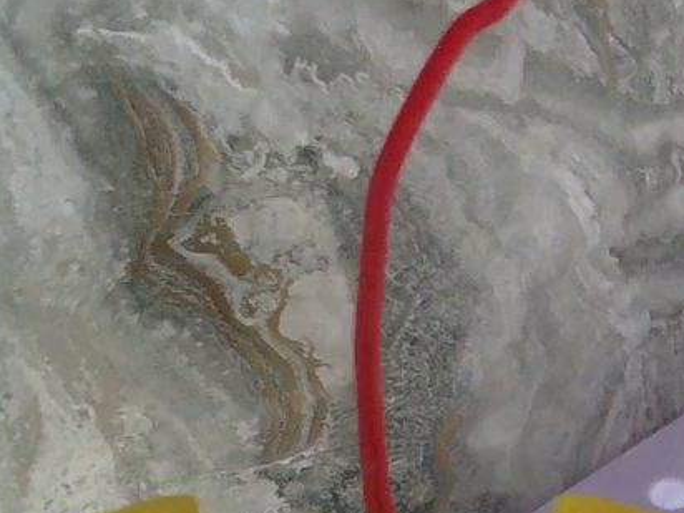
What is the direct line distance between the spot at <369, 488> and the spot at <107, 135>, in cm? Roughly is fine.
9

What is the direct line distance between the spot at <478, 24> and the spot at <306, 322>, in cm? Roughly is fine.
7

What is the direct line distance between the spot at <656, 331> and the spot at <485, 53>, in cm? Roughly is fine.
8

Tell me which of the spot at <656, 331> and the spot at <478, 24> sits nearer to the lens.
spot at <478, 24>

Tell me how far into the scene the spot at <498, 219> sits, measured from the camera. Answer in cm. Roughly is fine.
14

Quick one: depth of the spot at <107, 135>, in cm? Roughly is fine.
11

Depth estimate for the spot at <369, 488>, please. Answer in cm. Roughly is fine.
14

